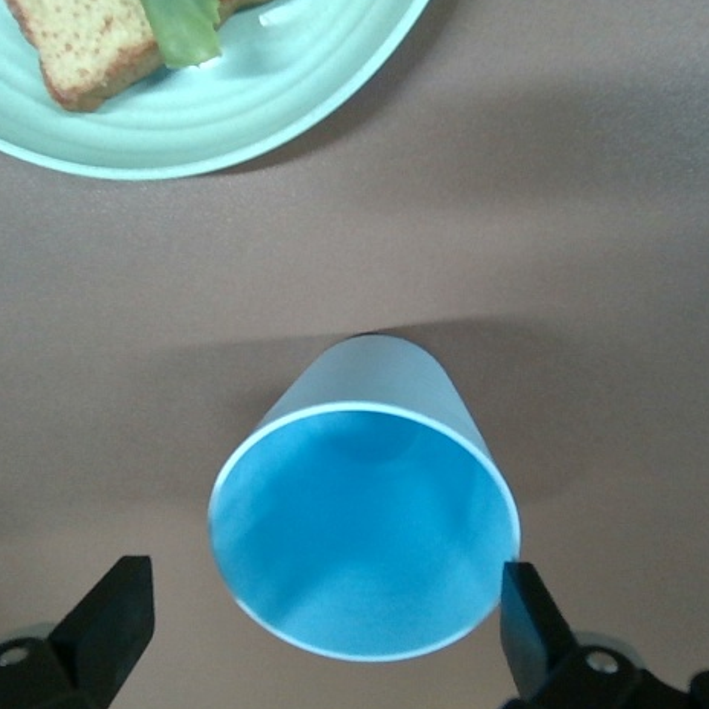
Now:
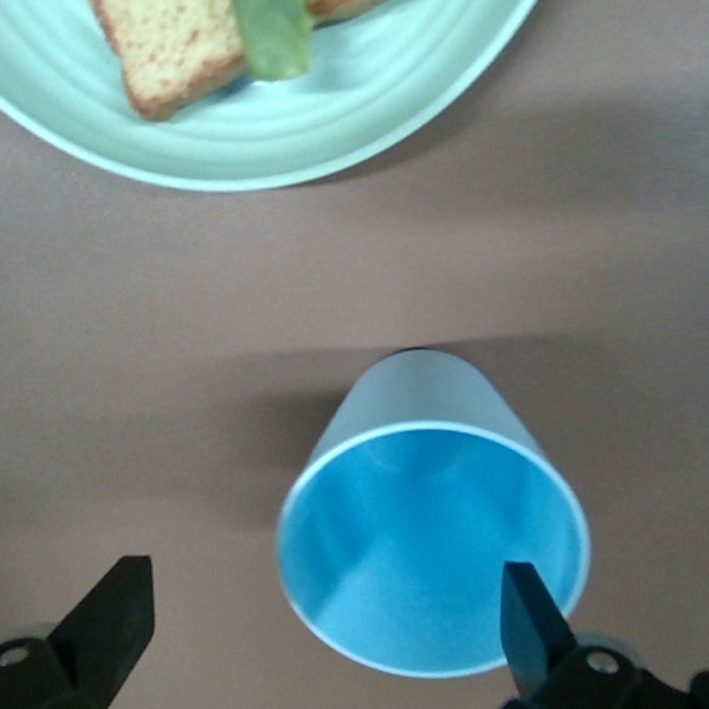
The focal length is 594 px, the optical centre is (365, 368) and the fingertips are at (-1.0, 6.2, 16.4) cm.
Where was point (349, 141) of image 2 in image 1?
[274, 123]
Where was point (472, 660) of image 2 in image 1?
[426, 641]
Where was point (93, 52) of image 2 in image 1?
[17, 45]
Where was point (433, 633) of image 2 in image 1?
[386, 618]
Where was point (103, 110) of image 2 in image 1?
[29, 103]
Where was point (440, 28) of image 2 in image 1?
[360, 5]
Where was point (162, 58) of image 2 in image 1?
[78, 47]
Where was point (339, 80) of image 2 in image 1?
[264, 64]
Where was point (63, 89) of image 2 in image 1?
out of view
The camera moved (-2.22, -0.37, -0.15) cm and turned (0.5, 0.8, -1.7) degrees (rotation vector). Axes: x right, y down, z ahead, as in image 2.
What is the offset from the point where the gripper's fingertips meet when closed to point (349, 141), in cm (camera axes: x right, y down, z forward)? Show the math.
In image 1: (274, 123)
Lens distortion: small
With the camera's turn undone = (274, 123) rotated by (-0.5, -0.8, 1.7) degrees = (273, 126)
Shift in x = 273 - 349 = -76 px
Pixels from centre = 273 - 365 = -92 px
Depth = (focal length × move right - pixels from centre × move ahead) / shift = (594 × (-2.22) - (-92) × (-0.15)) / (-76) = (-1318.68 - 13.8) / (-76) = -1332.48 / (-76) = 17.5 cm
Right of the camera = (x - centre x) × depth / focal length = (349 - 365) × 17.5 / 594 = -0.5 cm
Down from the camera = (y - centre y) × depth / focal length = (141 - 368) × 17.5 / 594 = -6.7 cm
From the fingertips = (right, down, depth) - fingertips = (-0.5, -6.7, 17.5) - (-1.0, 6.2, 16.4) = (0.5, -12.9, 1.1) cm
Would closing now pinch that exact spot? no
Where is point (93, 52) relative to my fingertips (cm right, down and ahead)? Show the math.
In image 1: (17, 45)
Lens distortion: small
With the camera's turn undone = (17, 45) rotated by (-0.5, -0.8, 1.7) degrees = (17, 39)
Shift in x = 17 - 93 = -76 px
Pixels from centre = 17 - 365 = -348 px
Depth = (focal length × move right - pixels from centre × move ahead) / shift = (594 × (-2.22) - (-348) × (-0.15)) / (-76) = (-1318.68 - 52.2) / (-76) = -1370.88 / (-76) = 18.0 cm
Right of the camera = (x - centre x) × depth / focal length = (93 - 365) × 18.0 / 594 = -8.2 cm
Down from the camera = (y - centre y) × depth / focal length = (52 - 368) × 18.0 / 594 = -9.6 cm
From the fingertips = (right, down, depth) - fingertips = (-8.2, -9.6, 18.0) - (-1.0, 6.2, 16.4) = (-7.2, -15.8, 1.6) cm
Would closing now pinch that exact spot? no
